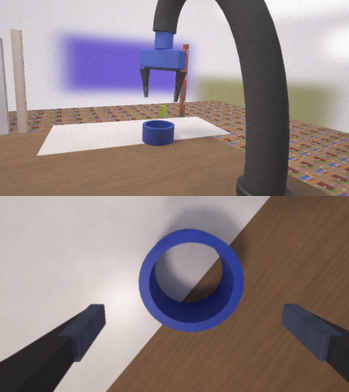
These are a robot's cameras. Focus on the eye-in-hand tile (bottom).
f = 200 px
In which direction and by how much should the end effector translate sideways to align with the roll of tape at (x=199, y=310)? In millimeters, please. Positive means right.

15

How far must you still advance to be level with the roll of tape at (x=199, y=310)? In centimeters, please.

9.9

